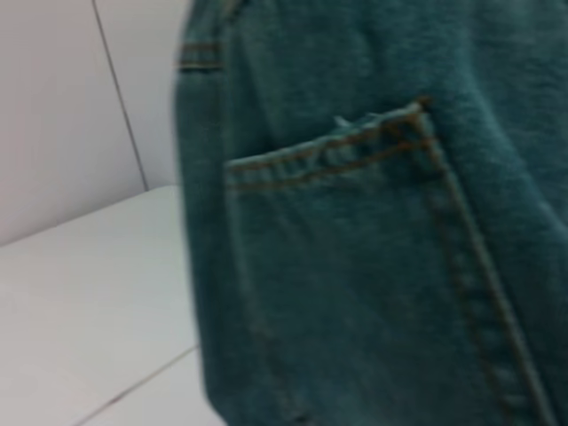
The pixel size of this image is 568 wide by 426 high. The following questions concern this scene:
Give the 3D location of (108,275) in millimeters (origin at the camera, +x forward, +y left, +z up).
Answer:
(654, 204, -72)

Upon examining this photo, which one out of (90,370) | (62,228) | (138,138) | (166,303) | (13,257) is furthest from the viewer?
(138,138)

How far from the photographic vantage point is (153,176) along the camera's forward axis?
1109 mm

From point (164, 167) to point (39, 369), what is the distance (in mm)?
671

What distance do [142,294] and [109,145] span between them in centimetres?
55.1

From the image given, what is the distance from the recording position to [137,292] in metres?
0.580

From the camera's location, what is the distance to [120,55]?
39.73 inches

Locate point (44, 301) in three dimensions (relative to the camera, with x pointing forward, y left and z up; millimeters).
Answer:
(617, 264, -97)

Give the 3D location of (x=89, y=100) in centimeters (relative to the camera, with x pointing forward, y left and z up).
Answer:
(100.1, 34.7, 21.2)

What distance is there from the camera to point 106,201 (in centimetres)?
104.3

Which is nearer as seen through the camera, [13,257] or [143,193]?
[13,257]

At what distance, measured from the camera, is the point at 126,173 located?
1078 mm

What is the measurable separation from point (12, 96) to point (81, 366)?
0.606 metres

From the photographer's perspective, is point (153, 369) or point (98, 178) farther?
point (98, 178)

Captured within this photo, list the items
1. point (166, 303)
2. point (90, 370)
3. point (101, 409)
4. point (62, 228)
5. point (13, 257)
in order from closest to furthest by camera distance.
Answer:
point (101, 409) < point (90, 370) < point (166, 303) < point (13, 257) < point (62, 228)

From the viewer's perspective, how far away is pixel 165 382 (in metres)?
0.397

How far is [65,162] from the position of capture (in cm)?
96.9

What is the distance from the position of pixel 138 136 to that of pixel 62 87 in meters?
0.171

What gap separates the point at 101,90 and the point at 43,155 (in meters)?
0.174

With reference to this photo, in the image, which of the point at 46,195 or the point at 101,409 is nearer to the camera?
the point at 101,409

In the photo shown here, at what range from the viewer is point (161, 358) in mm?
430

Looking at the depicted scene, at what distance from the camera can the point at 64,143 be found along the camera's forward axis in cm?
96.5

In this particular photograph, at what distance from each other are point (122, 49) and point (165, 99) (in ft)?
0.382
